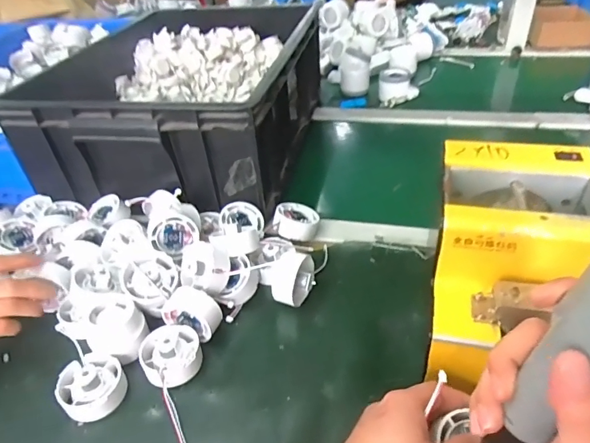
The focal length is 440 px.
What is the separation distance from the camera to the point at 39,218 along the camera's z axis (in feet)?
1.855

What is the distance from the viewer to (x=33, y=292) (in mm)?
433

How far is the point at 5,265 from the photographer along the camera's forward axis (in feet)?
1.463

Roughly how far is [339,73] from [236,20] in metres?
0.229

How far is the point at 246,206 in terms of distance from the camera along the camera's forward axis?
21.62 inches

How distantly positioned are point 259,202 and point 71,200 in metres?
0.271

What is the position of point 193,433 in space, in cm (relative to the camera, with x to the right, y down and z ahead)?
(-8.5, 17.8, 36.5)

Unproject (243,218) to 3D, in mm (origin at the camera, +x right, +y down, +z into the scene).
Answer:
(-64, -4, 544)

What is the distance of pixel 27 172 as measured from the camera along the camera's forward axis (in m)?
0.610

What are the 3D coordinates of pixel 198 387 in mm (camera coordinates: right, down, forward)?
(-88, 152, 399)

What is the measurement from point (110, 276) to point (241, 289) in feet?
0.460

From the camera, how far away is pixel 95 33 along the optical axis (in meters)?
0.982

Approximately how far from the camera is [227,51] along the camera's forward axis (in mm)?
807

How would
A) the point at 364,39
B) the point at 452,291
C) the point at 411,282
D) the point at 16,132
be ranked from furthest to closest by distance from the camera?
the point at 364,39, the point at 16,132, the point at 411,282, the point at 452,291

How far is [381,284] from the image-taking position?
47.8 cm

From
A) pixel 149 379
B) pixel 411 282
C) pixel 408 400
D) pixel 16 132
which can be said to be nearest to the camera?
pixel 408 400

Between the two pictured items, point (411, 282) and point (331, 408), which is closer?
point (331, 408)

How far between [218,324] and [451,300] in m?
0.219

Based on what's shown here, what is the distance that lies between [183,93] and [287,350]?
0.499 metres

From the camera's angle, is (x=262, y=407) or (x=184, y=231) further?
(x=184, y=231)

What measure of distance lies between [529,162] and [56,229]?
0.526 metres

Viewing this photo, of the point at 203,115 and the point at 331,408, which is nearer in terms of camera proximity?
the point at 331,408

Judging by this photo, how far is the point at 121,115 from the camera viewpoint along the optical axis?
1.651 feet
